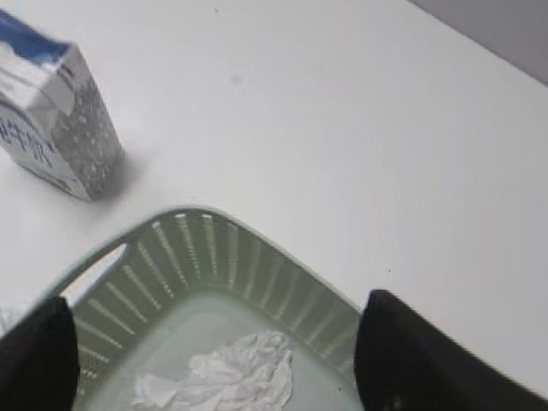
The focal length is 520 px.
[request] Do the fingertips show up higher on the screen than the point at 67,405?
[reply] yes
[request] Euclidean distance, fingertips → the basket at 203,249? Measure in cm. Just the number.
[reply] 13.8
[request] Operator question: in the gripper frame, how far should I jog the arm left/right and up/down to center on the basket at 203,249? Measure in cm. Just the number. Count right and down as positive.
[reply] [-0.6, 4.3]
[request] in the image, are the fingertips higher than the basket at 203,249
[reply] no
